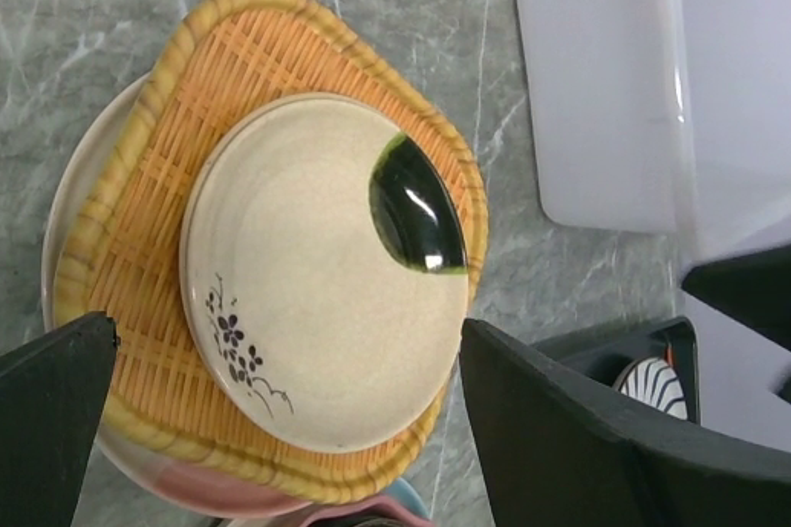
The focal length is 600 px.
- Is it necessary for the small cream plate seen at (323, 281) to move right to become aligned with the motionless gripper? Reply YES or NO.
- NO
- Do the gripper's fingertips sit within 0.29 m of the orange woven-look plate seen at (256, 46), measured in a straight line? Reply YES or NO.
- YES
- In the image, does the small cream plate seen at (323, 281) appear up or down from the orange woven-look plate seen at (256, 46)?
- Down
